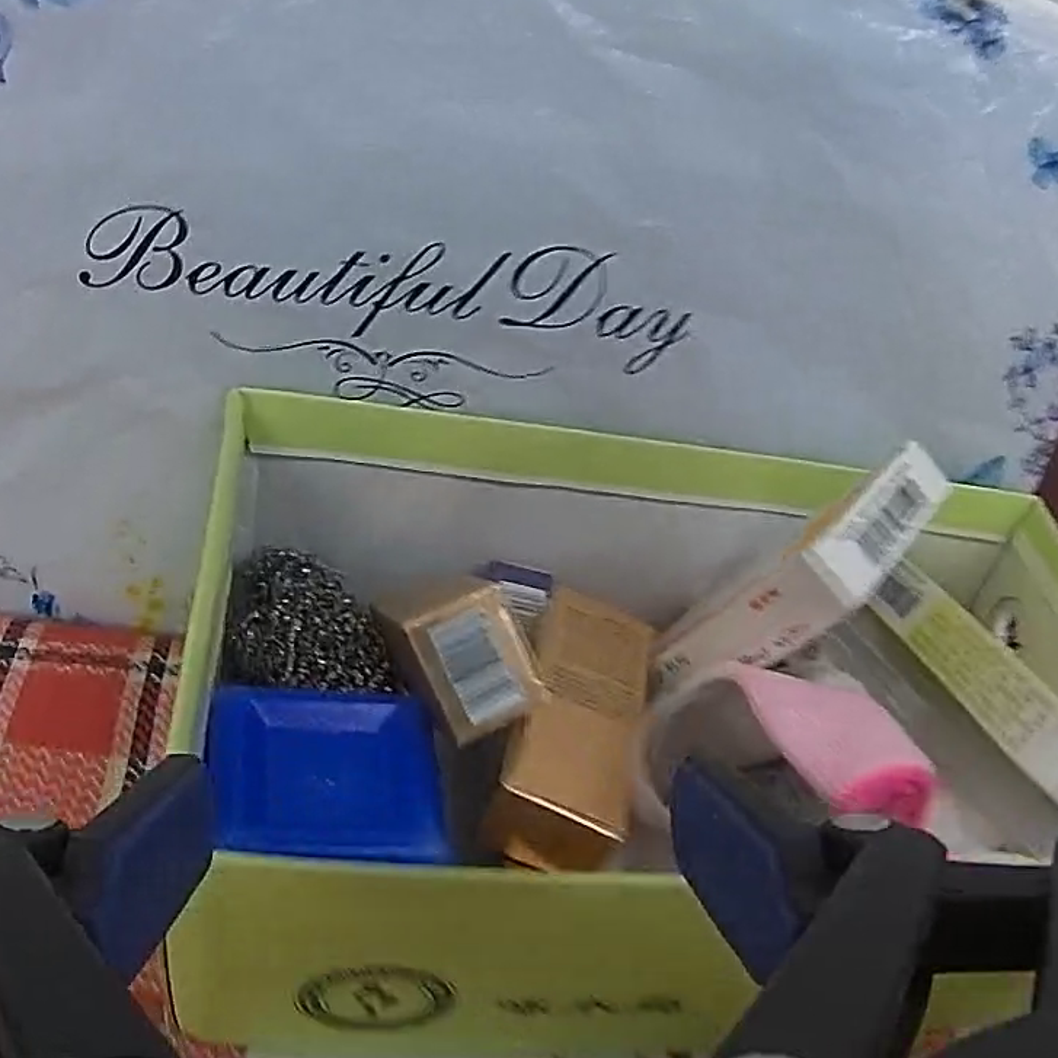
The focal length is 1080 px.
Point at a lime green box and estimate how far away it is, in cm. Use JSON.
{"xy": [331, 965], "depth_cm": 21.3}
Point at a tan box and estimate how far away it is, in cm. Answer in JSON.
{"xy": [460, 643], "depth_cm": 24.5}
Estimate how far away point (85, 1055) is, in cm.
6.3
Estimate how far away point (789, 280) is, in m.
0.30
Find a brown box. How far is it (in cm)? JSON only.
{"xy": [566, 788], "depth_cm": 24.4}
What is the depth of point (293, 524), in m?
0.34
